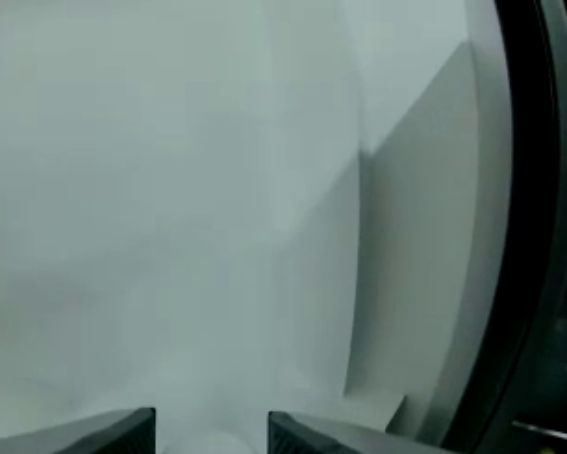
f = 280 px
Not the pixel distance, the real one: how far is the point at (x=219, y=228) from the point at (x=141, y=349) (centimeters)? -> 21.4
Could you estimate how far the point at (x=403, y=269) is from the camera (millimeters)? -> 501
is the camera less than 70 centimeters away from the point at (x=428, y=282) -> yes
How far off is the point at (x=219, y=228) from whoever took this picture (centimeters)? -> 42.7
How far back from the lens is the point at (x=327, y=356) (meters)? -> 0.525
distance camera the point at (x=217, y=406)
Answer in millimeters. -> 435
